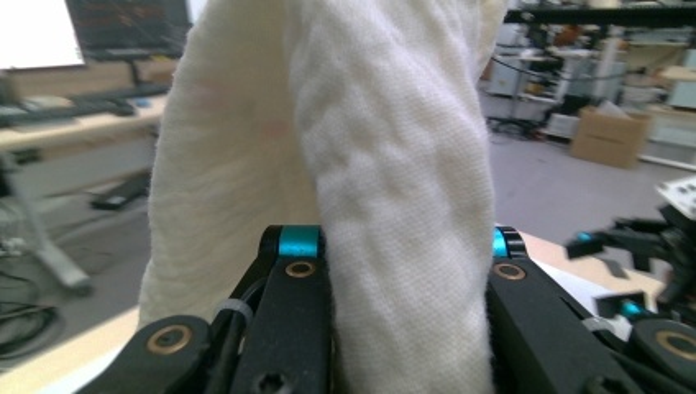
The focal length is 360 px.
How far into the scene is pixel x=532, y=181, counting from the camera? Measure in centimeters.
about 251 cm
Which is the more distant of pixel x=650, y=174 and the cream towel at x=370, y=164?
pixel x=650, y=174
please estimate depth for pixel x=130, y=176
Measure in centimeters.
about 229 cm
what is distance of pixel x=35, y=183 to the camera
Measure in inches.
about 59 in
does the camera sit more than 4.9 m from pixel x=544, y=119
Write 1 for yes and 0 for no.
0
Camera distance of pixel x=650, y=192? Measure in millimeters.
about 2376 mm
